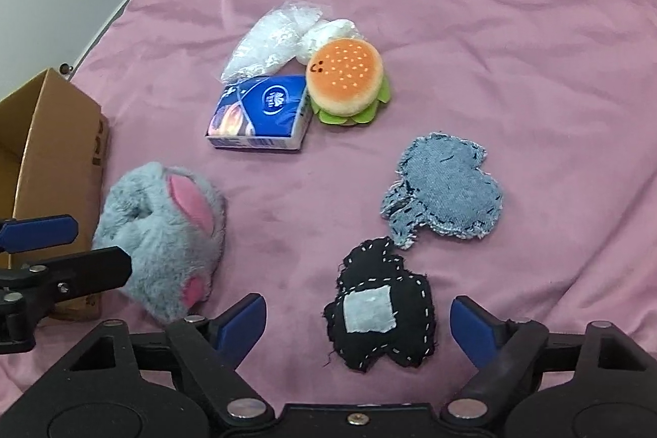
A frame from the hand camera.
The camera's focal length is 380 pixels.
in the frame, does the cardboard box near [40, 132] sit left or right of the burger plush?
1) left
2) right
1) left
Which way must the cardboard box near [40, 132] move to reach the blue tissue pack, left or right?
1) left
2) right
2) right
Hey, quick question: would the burger plush be too wide for the gripper if the fingers open to 20 millimetres?
1) Yes
2) No
1) Yes
